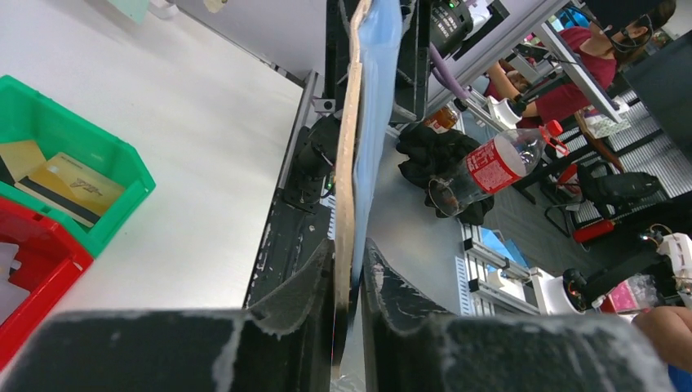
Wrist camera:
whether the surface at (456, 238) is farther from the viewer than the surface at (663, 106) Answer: no
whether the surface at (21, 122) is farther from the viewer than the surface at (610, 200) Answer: no
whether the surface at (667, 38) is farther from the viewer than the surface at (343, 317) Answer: yes
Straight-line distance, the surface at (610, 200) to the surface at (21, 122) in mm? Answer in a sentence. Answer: The Euclidean distance from the surface at (610, 200) to the surface at (21, 122) measures 4131 mm.
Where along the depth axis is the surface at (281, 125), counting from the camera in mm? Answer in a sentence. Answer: Measured from the camera, the surface at (281, 125) is 712 mm away.
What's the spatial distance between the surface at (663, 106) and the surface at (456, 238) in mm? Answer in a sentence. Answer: The vector from the surface at (663, 106) to the surface at (456, 238) has a length of 4039 mm.
